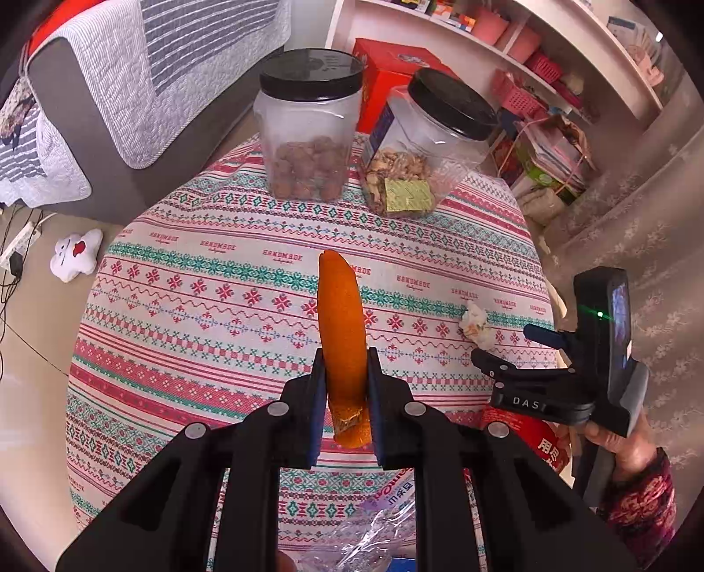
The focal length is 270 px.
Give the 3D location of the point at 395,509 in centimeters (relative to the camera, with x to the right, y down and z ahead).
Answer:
(3.9, 17.7, 16.4)

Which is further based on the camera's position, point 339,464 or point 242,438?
point 339,464

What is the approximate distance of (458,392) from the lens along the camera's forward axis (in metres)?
0.26

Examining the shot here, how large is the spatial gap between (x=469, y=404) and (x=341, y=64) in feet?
1.17

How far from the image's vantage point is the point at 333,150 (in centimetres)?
23.0

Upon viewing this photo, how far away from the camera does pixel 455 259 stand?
31.4cm

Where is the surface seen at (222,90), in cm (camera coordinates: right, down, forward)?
(-28.2, -45.3, 43.8)

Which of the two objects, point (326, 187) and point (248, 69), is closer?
point (326, 187)

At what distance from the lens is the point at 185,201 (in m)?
0.28

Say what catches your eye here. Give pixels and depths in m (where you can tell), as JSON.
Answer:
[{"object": "long orange peel", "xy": [341, 316], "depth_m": 0.107}, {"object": "sofa", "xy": [133, 89]}, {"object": "crushed plastic bottle", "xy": [375, 529]}, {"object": "patterned tablecloth", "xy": [221, 309], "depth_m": 0.234}]

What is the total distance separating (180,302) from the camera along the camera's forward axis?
8.86 inches

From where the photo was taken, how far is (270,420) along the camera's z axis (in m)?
0.07

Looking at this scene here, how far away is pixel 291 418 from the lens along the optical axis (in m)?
0.07

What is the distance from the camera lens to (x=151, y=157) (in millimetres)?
322

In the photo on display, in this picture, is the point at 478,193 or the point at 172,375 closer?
the point at 172,375

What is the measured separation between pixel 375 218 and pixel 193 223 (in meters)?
0.21

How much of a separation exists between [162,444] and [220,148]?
701 mm

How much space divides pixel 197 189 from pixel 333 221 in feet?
0.61
